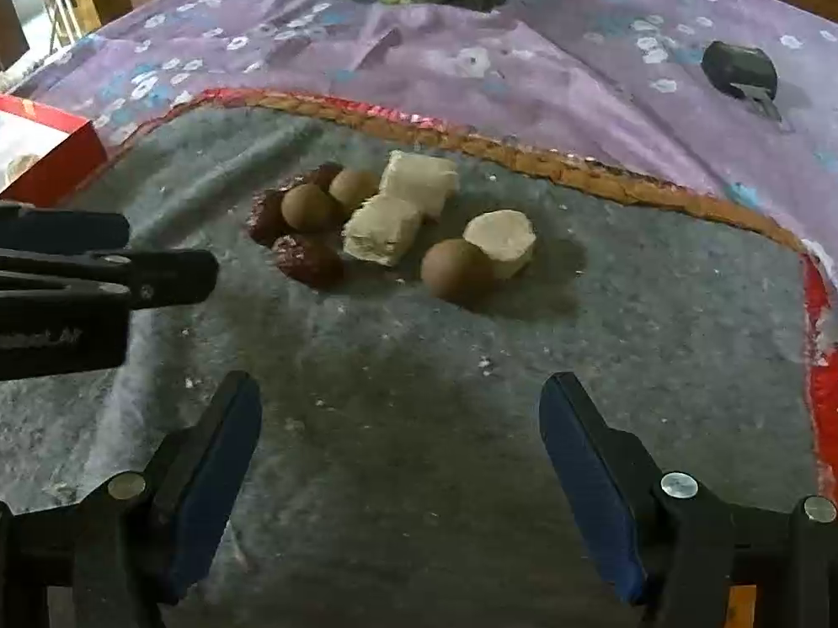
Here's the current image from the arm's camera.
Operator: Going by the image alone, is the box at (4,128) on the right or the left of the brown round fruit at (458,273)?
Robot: Left
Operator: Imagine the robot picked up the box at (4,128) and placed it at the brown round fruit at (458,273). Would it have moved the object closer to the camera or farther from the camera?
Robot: Closer
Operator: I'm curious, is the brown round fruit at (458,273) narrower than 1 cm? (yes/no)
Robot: No
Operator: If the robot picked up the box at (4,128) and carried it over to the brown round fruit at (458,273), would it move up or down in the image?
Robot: Down
